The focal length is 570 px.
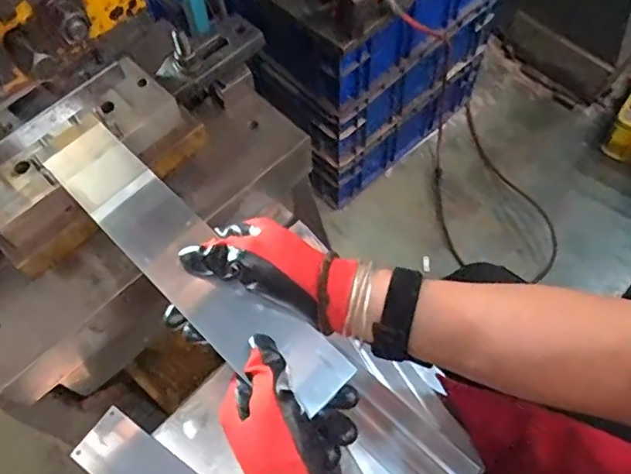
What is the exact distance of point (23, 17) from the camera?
12.70 inches

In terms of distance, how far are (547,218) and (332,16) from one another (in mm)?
697

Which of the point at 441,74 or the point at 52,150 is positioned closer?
the point at 52,150

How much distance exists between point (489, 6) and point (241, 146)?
78.8cm

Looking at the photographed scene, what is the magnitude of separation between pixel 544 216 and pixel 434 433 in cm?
84.3

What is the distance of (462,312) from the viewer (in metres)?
0.379

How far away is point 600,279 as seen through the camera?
1184 mm

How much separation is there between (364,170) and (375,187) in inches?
2.48

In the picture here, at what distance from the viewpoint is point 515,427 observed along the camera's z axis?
0.540 m

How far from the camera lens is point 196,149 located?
1.797 feet

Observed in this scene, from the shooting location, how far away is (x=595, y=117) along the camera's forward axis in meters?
1.367

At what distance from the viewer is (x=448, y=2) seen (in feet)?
3.353

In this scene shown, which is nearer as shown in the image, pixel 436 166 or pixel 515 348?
pixel 515 348

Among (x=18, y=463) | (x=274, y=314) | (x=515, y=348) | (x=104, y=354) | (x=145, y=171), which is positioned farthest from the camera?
(x=18, y=463)

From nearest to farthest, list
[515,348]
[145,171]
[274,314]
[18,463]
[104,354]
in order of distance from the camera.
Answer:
[515,348] < [274,314] < [145,171] < [104,354] < [18,463]

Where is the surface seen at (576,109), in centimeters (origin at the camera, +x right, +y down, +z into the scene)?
(63.9, -31.2, 139.2)

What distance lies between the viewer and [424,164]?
1.332 meters

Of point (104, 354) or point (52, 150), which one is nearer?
point (52, 150)

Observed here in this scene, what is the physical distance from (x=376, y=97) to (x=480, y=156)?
0.402 metres

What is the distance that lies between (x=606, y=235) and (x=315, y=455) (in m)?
1.101

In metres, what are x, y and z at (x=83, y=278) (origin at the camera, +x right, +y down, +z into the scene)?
(-0.207, 0.037, 0.507)

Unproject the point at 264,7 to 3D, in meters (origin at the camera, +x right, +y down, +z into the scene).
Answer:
(-0.084, -0.382, 0.946)

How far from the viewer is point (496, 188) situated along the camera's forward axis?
4.258 feet
